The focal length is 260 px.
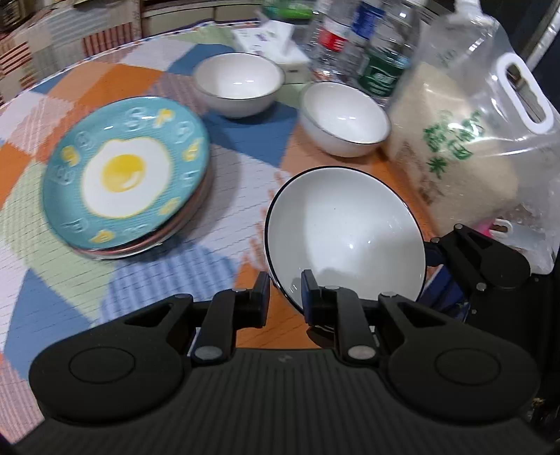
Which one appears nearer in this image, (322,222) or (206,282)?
(322,222)

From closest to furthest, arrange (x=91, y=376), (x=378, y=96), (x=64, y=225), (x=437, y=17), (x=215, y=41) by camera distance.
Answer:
(x=91, y=376)
(x=64, y=225)
(x=437, y=17)
(x=378, y=96)
(x=215, y=41)

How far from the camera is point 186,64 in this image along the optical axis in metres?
0.381

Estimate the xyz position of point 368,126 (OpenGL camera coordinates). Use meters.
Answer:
(0.116, 0.120, -0.327)

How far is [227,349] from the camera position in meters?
0.062

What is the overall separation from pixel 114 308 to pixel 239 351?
20.9 cm

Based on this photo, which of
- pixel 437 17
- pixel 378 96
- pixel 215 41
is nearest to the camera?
pixel 437 17

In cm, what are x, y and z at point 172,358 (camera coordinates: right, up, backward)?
(-2.8, -3.6, -5.4)

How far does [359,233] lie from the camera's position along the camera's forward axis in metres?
0.195

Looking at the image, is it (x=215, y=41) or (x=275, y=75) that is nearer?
(x=275, y=75)

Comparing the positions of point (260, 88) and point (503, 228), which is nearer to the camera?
point (260, 88)

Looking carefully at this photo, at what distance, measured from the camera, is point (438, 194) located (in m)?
0.265

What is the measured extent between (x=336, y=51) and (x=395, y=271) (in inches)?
14.76

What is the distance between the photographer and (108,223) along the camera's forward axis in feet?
0.696

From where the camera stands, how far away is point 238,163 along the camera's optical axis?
0.300 m

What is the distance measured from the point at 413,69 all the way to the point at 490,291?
0.888 ft

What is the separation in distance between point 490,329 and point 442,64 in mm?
264

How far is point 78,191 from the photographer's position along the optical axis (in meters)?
0.218

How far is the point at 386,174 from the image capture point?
33.9 cm

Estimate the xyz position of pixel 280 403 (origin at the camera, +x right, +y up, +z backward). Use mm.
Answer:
(-1, -39, -44)

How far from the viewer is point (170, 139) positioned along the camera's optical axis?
0.882ft

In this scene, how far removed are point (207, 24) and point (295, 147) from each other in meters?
0.413

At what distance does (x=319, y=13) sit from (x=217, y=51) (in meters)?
0.204
